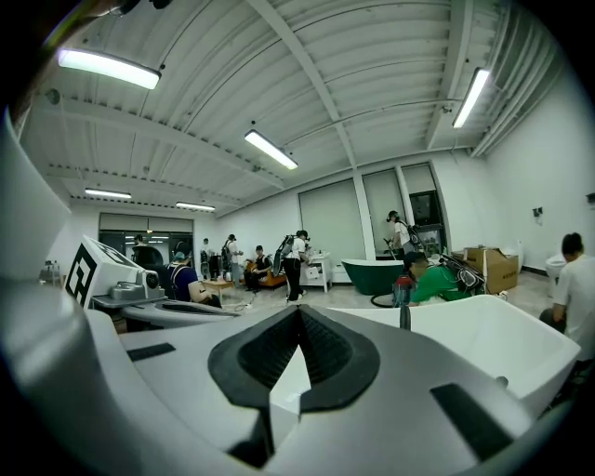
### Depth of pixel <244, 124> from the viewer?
1.72 metres

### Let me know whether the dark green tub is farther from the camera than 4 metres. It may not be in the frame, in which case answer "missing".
no

